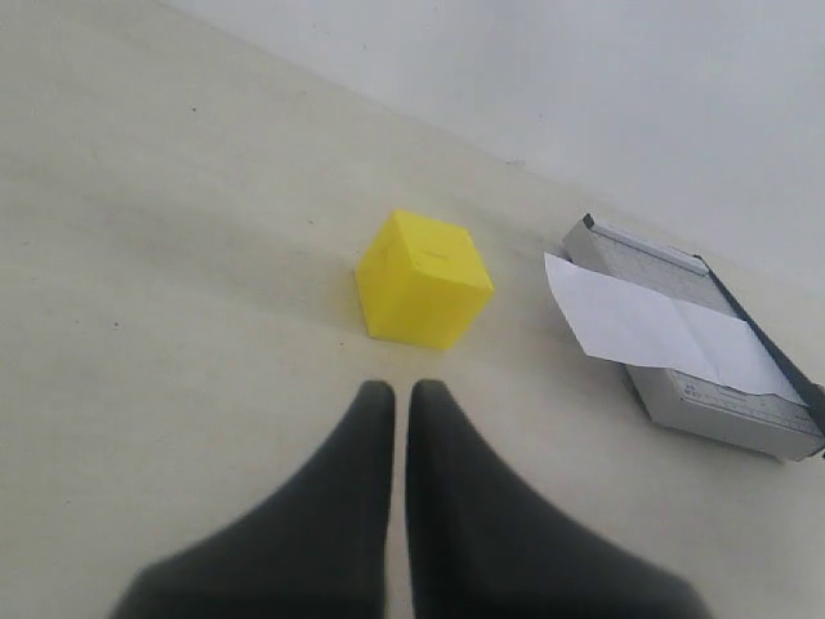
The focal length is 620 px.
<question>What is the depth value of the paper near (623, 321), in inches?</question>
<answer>19.7 inches or so.</answer>
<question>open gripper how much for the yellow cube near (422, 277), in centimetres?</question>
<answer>Around 8.9 centimetres across.</answer>
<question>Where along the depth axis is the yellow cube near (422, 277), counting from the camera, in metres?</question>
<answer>It's about 0.364 metres away.</answer>
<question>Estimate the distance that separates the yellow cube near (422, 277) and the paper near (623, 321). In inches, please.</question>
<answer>Straight line: 8.5 inches.</answer>
